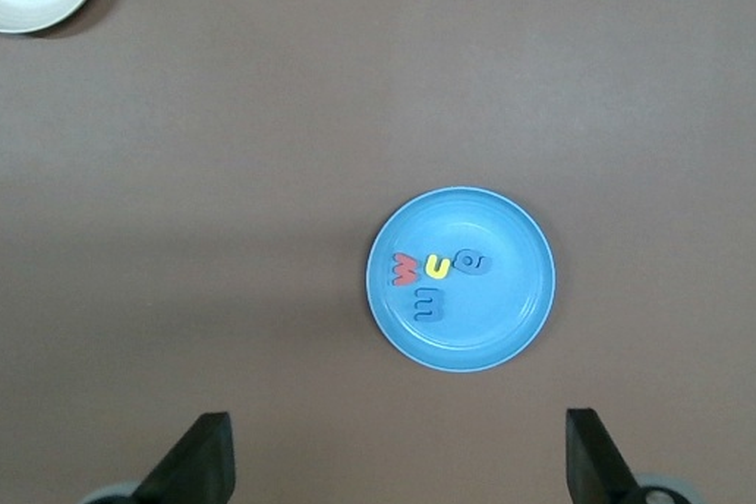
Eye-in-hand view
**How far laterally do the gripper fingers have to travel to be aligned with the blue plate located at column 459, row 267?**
Roughly 37 mm right.

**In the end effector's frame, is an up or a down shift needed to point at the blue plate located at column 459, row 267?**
It's down.

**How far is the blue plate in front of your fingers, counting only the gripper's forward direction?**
444 mm in the pointing direction.

